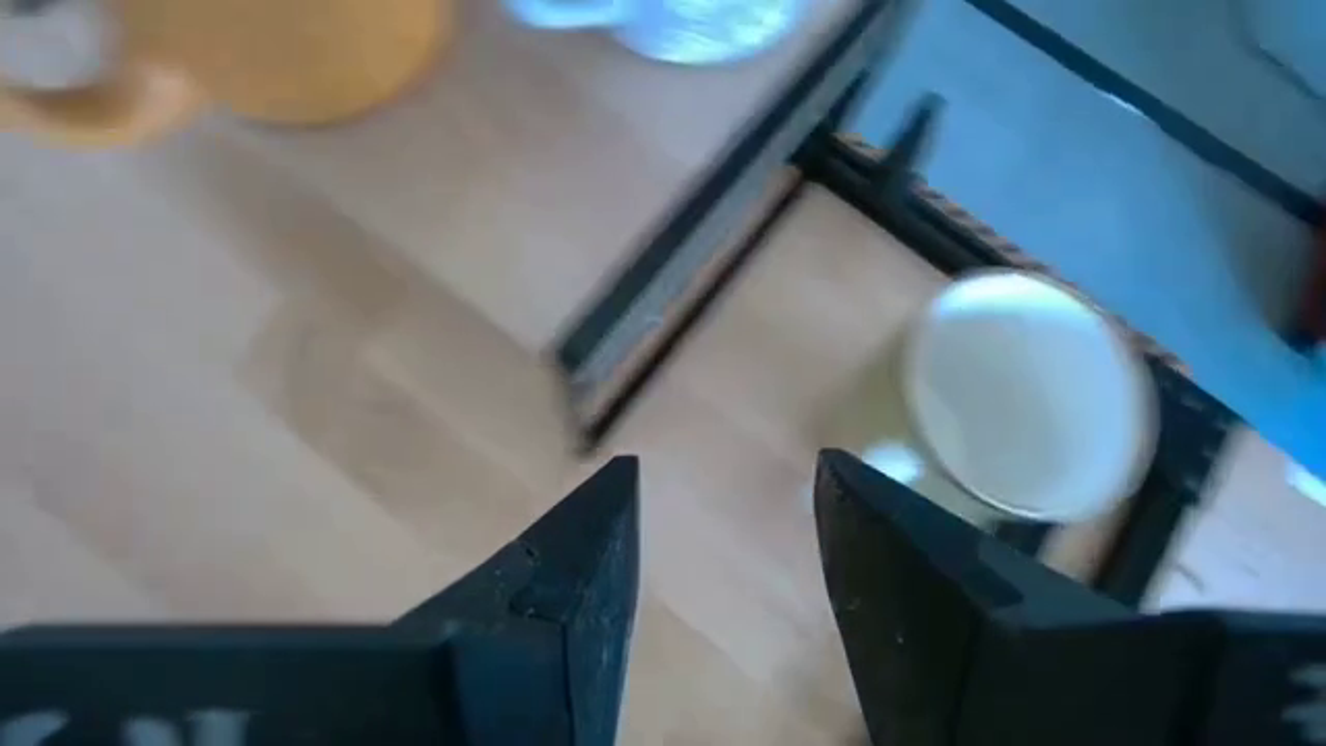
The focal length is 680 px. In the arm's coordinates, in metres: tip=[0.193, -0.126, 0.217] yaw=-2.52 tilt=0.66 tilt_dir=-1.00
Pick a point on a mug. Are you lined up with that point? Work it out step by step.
Mug: at (1001, 411)
Where the gripper would land if lowered vertically: (665, 551)
Gap right in the image ~ 0.114 m
Gap up in the image ~ 0.044 m
Image right, in the arm's axes = (cos(yaw), sin(yaw)) = (cos(-2.52), sin(-2.52)) = (-0.813, -0.582)
Image up, in the arm's axes = (-sin(yaw), cos(yaw)) = (0.582, -0.813)
Move = gap right * image right + gap up * image up = 0.114 * (-0.813, -0.582) + 0.044 * (0.582, -0.813) = (-0.067, -0.102) m
Goal = tip + move = (0.193, -0.126) + (-0.067, -0.102) = (0.126, -0.228) m
Distance to move = sqrt((-0.067)**2 + (-0.102)**2) = 0.122 m
Lined up (within 0.02 m)? 0.122 >= 0.02, so no
